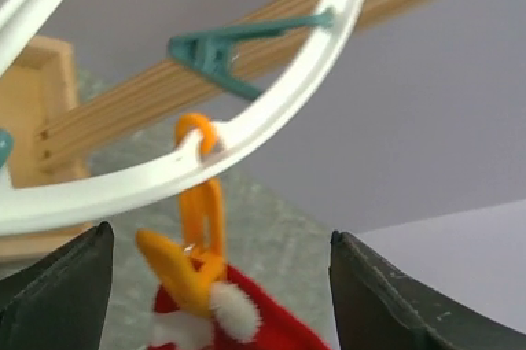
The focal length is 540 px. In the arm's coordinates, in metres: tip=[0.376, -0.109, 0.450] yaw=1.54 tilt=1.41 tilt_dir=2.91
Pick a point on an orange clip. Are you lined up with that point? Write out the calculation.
Orange clip: pixel (191, 268)
Going straight down, the gripper lands at: (161, 255)
Error right in the image ≈ 0.013 m
Error up in the image ≈ -0.001 m
Image right, in the arm's axes = (cos(yaw), sin(yaw)) = (cos(1.54), sin(1.54)) = (0.031, 1.000)
Image up, in the arm's axes = (-sin(yaw), cos(yaw)) = (-1.000, 0.031)
Move = error right * image right + error up * image up = 0.013 * (0.031, 1.000) + (-0.001) * (-1.000, 0.031) = (0.001, 0.013) m
Goal = tip + move = (0.376, -0.109) + (0.001, 0.013) = (0.377, -0.096) m
Distance to move = sqrt(0.001^2 + 0.013^2) = 0.013 m
Lined up (within 0.02 m)? 0.013 < 0.02, so yes
